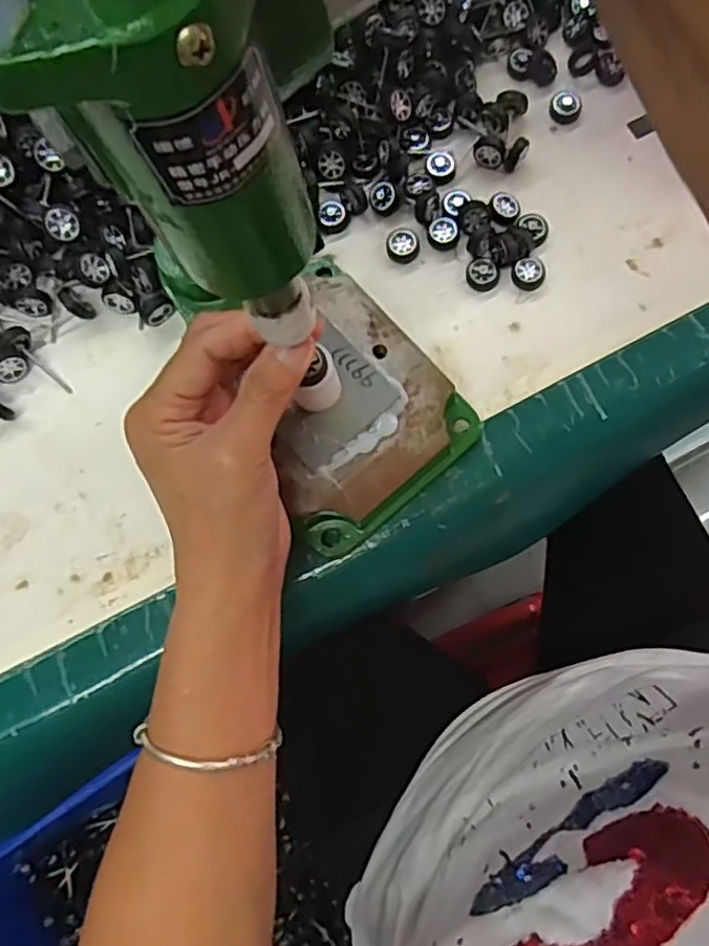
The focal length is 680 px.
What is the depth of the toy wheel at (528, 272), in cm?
41.4
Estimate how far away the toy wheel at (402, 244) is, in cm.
41.8
